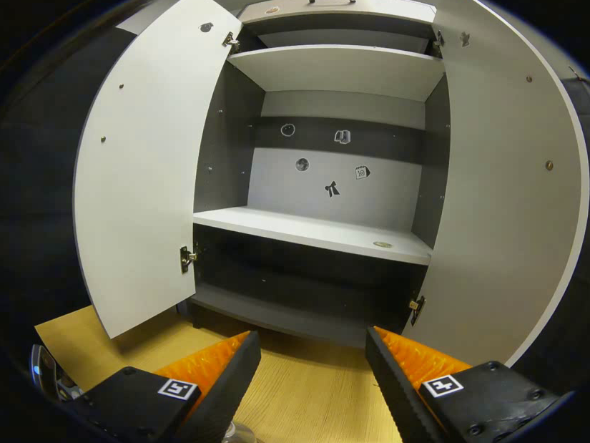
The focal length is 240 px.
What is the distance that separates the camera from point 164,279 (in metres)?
0.386

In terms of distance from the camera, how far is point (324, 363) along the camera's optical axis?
413 mm

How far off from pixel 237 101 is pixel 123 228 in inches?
16.87

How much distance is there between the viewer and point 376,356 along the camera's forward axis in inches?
4.12

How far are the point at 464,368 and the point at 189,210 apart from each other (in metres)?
0.484

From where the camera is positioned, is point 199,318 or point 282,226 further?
point 199,318

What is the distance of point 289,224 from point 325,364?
0.362 meters

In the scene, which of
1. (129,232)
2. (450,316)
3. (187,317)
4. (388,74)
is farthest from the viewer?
(187,317)

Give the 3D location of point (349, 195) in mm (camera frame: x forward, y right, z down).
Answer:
(564, 137, -77)

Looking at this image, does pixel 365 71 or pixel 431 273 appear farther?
pixel 365 71

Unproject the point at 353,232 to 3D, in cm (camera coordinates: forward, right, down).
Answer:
(45.8, 12.0, 2.5)

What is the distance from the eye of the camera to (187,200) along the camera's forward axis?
42.2 centimetres

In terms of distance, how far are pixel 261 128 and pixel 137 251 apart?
0.494 metres

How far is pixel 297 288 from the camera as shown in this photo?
0.589 metres

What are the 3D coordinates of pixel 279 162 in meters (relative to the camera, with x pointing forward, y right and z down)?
(0.608, -0.042, -0.182)

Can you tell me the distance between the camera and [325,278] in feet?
2.111

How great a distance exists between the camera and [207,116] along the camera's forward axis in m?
0.410

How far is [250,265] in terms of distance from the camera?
0.693m

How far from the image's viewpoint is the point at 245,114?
539 millimetres

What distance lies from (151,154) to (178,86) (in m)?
0.156

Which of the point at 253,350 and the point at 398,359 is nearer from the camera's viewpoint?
the point at 398,359

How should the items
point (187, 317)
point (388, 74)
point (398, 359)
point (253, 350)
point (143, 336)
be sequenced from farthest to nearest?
point (187, 317)
point (143, 336)
point (388, 74)
point (253, 350)
point (398, 359)

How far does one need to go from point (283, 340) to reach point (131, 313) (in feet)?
1.164
